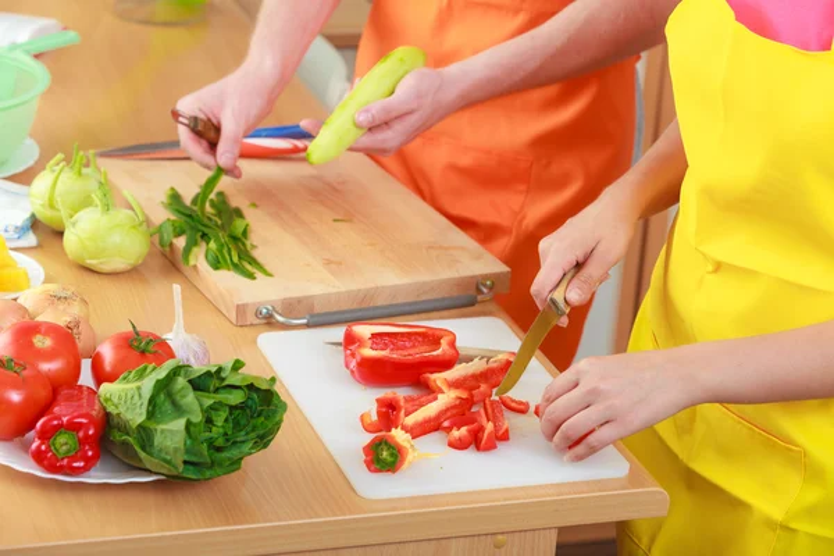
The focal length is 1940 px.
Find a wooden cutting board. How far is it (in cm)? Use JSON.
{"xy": [320, 236], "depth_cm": 203.3}
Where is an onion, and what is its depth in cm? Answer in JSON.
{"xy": [54, 300], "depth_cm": 179.5}
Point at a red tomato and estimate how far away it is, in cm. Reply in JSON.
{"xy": [128, 355], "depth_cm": 164.9}
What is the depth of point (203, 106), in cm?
215.9
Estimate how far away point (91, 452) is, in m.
1.573
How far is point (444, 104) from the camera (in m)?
2.066
